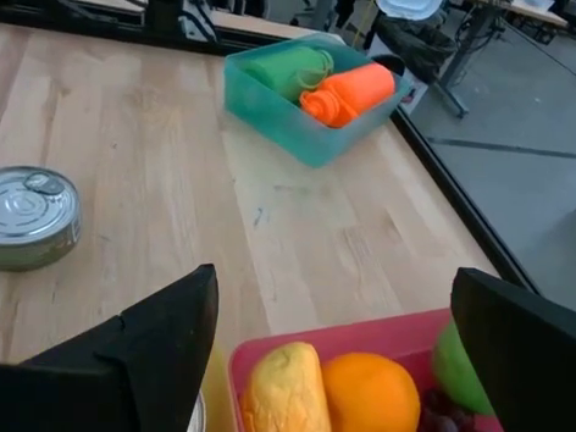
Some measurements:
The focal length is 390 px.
> Left or right of the claw is the can @ 15,208?
Left
> Advance the TCP 0.5 m along its approach direction: would it remain short of the teal bin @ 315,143? Write 1 for yes and 0 for no.
0
